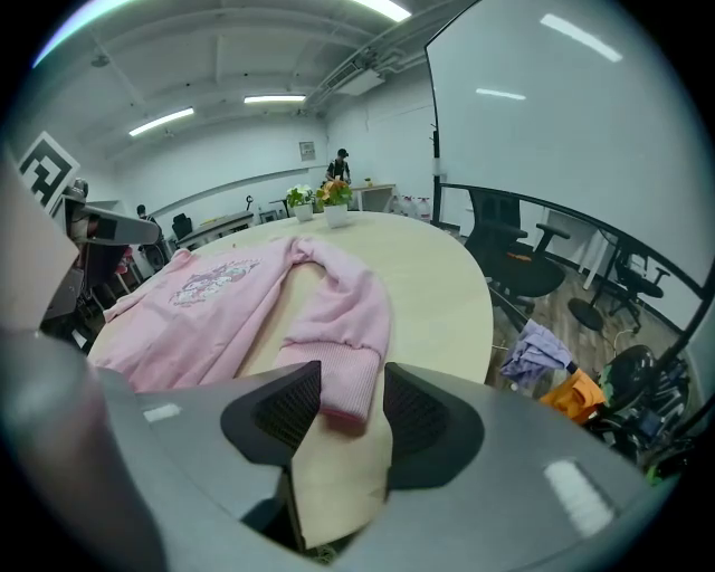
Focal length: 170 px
Does the gap between the lens and point (230, 248) exceed 23 centimeters? Reply YES or NO.
Answer:
YES.
depth from camera for point (212, 250)
Reply in plain English.
Answer:
Somewhere near 50.8 centimeters.
Looking at this photo, what's the depth of point (421, 175)? Reply in plain English.
Answer:
Somewhere near 258.6 centimeters.
Could you figure out which of point (265, 340) and point (364, 249) is farther away? Reply in plain English.
Answer:
Farther: point (364, 249)
How do point (426, 142) and point (226, 212) compare, which is closer to the camera? Reply in plain English.
Answer:
It's point (426, 142).
Find the distance between point (226, 212) and point (265, 340). Reply in plain English.
Answer:
Around 497.2 centimeters, point to point.
I want to know how far point (212, 250) is from point (364, 249). Reply in plain English.
Answer:
It's about 56.7 centimeters.
